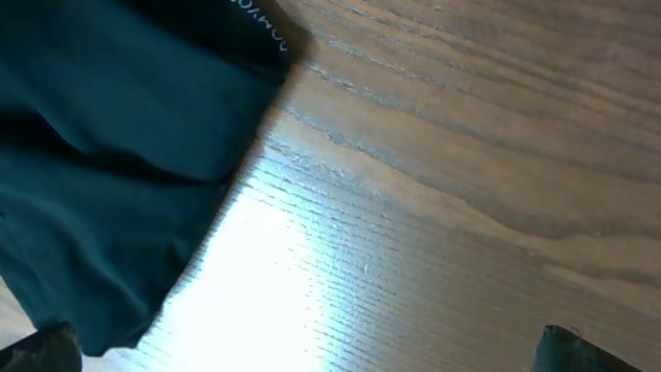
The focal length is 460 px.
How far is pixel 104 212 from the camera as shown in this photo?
254mm

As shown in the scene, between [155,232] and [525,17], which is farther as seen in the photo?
[155,232]

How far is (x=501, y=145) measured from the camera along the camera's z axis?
226 millimetres

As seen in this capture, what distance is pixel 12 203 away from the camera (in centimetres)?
26.0

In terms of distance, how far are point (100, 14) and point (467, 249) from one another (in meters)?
0.22

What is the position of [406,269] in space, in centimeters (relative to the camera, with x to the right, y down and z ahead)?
(4.0, 4.5, 24.9)

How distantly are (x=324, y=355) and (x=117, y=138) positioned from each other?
0.17 metres

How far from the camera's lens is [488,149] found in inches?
8.94

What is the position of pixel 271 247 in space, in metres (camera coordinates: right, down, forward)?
(-0.034, 0.035, 0.259)

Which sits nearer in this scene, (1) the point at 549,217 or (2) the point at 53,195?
(1) the point at 549,217

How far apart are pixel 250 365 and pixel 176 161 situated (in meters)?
0.14

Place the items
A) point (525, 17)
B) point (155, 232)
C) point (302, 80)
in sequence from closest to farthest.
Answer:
point (525, 17), point (302, 80), point (155, 232)

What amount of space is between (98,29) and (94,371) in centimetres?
22.6

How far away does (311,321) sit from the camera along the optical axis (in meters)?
0.27

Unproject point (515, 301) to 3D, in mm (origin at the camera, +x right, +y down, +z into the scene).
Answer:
(96, 60, 243)

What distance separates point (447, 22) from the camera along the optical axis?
8.53 inches

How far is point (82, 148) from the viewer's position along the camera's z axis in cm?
24.8

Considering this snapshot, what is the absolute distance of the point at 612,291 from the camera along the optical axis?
9.19 inches

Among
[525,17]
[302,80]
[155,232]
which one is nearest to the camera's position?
[525,17]

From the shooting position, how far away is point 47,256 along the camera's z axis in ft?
0.86

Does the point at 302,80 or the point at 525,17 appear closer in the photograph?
the point at 525,17

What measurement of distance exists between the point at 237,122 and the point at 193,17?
0.187 ft

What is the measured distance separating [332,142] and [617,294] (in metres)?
0.16
